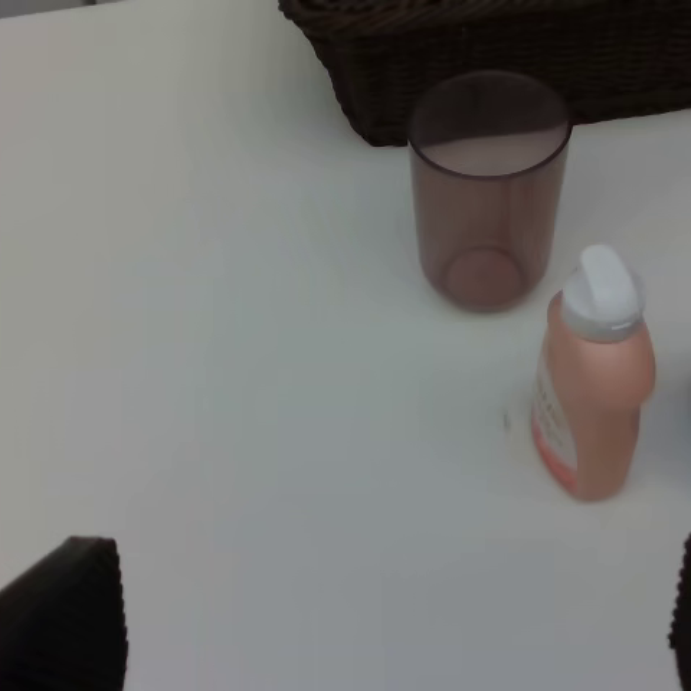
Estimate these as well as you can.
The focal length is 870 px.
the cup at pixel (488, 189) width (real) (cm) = 6.7
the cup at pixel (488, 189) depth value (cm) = 36.4
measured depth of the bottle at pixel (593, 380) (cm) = 31.6
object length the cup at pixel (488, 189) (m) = 0.115
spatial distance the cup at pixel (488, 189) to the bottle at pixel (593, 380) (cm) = 9.6
